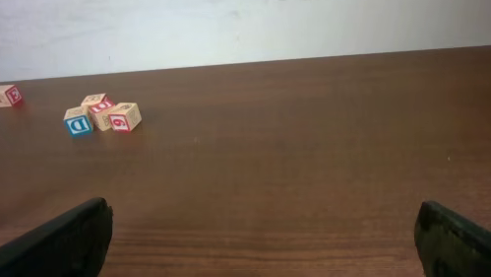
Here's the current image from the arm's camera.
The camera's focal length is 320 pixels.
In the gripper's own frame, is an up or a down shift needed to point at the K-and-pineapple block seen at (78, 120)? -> down
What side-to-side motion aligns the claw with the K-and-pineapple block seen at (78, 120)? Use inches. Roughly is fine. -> left by 10in
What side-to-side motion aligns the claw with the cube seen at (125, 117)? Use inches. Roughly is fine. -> left by 8in
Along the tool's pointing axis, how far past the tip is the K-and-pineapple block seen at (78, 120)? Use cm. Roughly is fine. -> 32cm
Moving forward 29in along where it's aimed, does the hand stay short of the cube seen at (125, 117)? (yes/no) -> no
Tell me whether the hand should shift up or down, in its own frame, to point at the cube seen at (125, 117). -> down
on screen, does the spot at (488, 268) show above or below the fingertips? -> below
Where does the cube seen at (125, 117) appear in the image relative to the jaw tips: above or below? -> above
